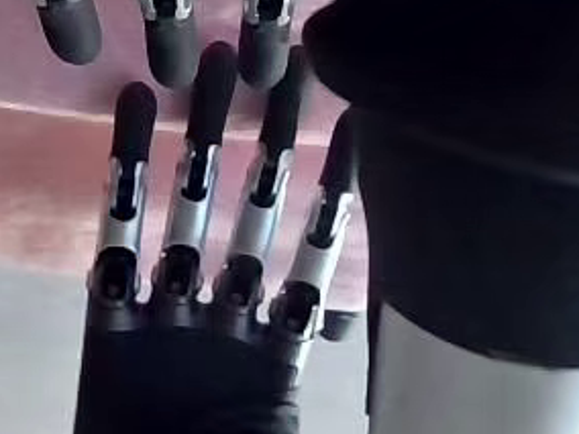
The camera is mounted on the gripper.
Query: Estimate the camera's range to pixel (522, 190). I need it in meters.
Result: 0.061
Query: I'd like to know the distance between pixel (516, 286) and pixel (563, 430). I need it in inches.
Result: 1.0
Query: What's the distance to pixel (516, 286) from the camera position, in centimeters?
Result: 6.8
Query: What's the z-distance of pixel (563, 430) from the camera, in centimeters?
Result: 8.0
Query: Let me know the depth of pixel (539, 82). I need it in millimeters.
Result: 52
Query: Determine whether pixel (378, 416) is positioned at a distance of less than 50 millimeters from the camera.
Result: no
